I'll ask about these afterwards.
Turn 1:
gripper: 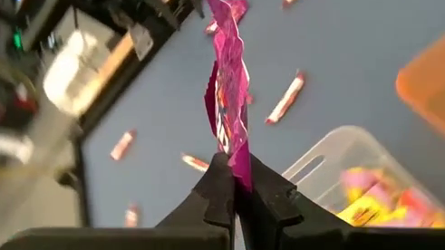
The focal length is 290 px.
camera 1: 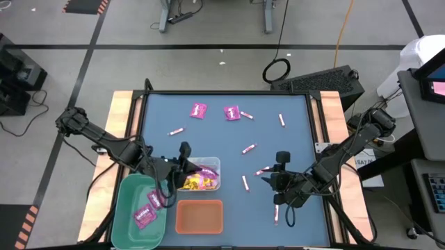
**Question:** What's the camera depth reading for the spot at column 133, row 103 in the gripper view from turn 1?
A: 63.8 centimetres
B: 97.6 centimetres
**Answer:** A

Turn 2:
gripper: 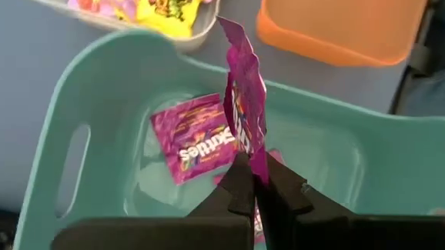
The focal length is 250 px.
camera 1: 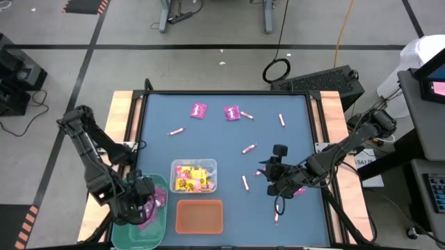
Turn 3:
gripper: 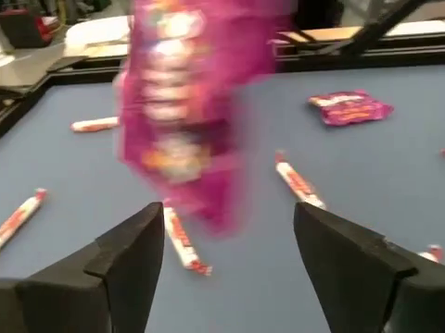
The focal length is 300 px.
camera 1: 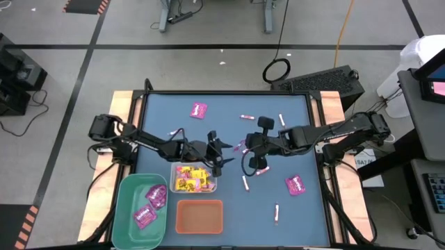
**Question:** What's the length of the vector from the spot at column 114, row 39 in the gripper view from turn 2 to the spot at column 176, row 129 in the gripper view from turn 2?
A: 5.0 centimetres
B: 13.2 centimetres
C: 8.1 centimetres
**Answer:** B

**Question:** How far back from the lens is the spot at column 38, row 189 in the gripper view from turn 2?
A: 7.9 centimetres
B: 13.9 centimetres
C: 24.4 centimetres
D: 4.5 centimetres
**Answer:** B

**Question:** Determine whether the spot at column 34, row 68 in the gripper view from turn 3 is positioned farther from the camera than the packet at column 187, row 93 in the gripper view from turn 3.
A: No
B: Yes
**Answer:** B

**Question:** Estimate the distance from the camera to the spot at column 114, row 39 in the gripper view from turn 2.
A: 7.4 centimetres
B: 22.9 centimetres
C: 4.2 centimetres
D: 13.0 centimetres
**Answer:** D

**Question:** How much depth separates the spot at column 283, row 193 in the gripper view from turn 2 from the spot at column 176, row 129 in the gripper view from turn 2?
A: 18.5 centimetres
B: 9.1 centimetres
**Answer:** A

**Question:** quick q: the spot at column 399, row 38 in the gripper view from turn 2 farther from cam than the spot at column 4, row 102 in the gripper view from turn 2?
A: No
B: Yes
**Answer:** A

